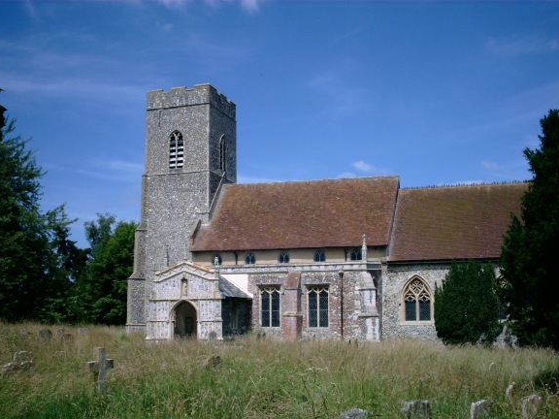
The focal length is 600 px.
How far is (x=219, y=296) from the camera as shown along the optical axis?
2650cm

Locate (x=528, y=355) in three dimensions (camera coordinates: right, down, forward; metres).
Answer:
(6.90, 4.05, 16.61)

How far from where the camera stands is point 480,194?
3049cm

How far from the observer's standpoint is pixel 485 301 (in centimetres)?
2452

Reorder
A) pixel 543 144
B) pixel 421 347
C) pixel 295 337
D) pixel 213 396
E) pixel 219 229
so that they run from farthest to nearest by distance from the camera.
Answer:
pixel 219 229, pixel 295 337, pixel 421 347, pixel 543 144, pixel 213 396

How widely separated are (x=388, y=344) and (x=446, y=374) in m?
5.34

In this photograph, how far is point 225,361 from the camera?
12.8 meters

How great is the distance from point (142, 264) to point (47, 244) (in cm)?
503

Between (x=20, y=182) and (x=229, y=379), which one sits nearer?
(x=229, y=379)

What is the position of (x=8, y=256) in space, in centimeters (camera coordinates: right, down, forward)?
(-1322, 229, 2938)

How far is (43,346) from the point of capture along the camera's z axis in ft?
46.9

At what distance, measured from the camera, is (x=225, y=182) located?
35868mm

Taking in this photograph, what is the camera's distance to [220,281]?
1103 inches

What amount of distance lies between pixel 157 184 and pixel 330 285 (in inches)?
485

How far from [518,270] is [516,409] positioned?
3.59 meters

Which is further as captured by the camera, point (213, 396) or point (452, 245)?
point (452, 245)

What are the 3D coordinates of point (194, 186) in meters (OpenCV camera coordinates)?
(-4.76, -1.28, 33.69)

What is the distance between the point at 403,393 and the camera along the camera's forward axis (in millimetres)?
10063

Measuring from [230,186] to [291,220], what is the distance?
5.31m

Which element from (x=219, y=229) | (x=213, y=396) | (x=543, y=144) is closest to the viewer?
(x=213, y=396)

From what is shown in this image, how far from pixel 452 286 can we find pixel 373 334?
4004mm

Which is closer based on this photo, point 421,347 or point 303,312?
point 421,347

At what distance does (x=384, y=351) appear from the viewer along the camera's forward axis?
14646 millimetres
